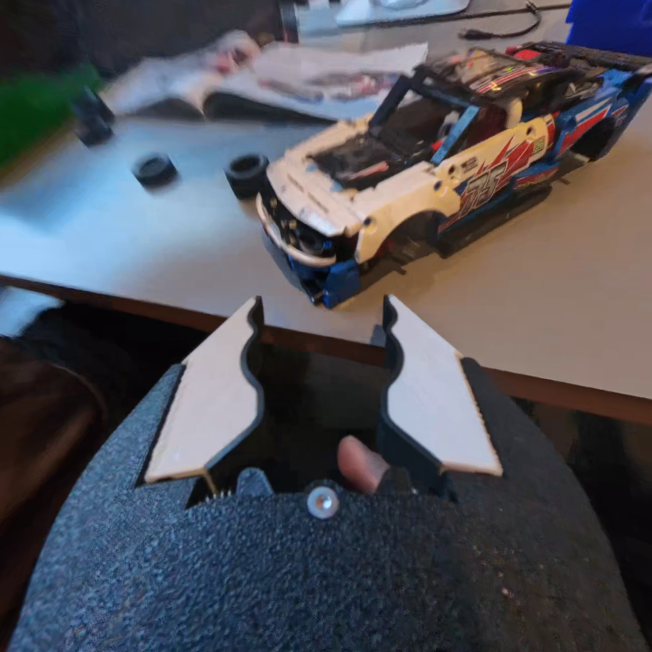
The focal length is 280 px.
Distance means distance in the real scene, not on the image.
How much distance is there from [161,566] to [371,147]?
0.728ft

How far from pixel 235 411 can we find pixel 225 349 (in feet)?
0.093

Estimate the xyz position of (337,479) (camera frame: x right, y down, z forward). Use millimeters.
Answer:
(8, 111, 201)

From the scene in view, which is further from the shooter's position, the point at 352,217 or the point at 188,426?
the point at 352,217

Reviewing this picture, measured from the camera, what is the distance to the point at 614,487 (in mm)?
239

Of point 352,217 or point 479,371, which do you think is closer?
point 479,371

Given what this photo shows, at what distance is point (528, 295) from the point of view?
0.171 m

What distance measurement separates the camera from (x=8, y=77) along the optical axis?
1.258ft

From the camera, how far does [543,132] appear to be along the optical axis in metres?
0.180

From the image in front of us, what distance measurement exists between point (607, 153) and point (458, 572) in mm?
325

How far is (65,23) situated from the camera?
44.7 cm

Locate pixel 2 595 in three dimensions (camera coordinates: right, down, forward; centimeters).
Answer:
(-20.0, 16.7, 17.1)

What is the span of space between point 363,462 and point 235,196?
0.854 feet

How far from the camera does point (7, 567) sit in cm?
17.6

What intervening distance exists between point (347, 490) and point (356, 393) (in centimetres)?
8.3

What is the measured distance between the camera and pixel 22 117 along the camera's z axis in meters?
0.410

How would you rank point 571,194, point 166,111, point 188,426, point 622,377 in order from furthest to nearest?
point 166,111 > point 571,194 > point 622,377 > point 188,426

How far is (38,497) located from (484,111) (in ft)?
1.283

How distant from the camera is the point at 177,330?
1.202ft

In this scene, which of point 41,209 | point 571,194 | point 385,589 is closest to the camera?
point 385,589

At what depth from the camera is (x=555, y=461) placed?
6.3 centimetres

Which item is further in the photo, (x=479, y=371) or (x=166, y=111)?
(x=166, y=111)

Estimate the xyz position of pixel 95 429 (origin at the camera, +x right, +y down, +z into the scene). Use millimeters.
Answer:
(-212, 95, 254)
